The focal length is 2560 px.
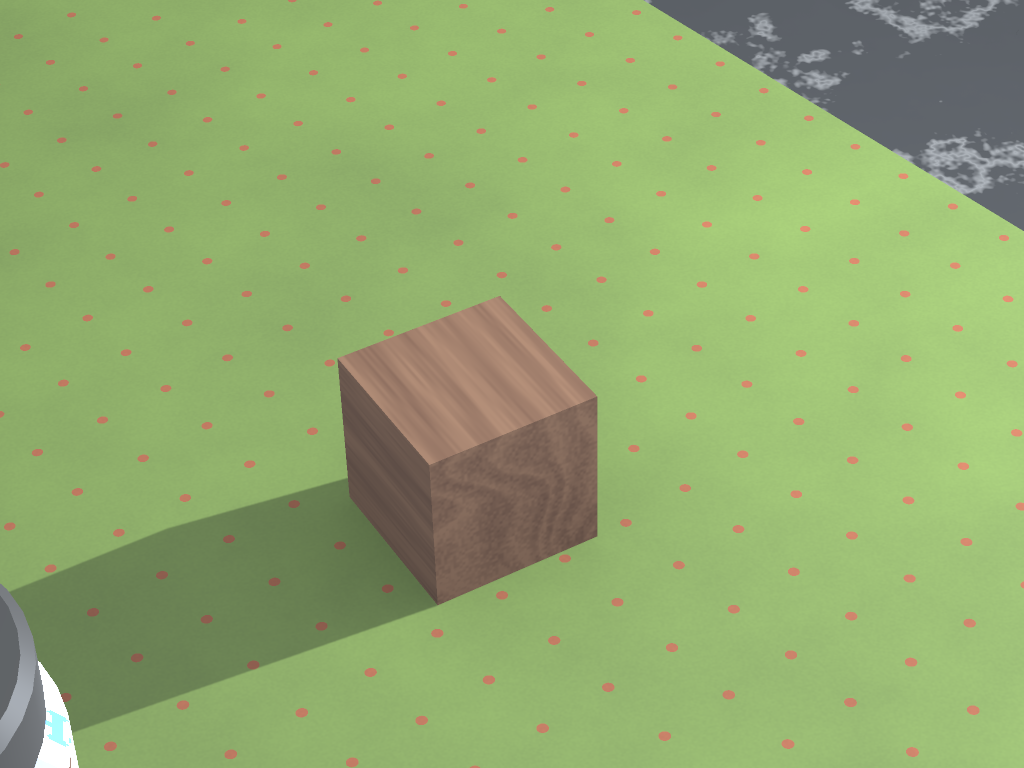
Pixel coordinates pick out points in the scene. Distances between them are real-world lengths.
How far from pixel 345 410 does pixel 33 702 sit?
16.3 cm

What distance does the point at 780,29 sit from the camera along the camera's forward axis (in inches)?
81.88

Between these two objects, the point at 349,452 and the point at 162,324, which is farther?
the point at 162,324

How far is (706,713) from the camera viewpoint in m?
0.496

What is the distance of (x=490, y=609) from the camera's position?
1.703 feet

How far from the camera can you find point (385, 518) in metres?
0.530

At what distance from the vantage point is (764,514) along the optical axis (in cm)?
53.9

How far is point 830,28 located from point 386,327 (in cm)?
154.2

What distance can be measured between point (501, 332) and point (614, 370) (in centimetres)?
5.6

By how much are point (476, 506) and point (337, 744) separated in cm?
5.5

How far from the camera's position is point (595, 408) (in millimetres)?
512

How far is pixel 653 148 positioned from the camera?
64.2 cm

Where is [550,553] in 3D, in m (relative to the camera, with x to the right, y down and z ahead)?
(0.008, 0.035, 0.530)

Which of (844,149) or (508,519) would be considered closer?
(508,519)

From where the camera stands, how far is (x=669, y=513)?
1.771 feet

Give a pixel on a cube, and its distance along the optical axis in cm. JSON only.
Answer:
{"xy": [470, 448], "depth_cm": 49.9}

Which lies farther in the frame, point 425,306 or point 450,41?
point 450,41

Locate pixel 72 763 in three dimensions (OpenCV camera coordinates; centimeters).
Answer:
(-6.7, 5.8, 39.0)
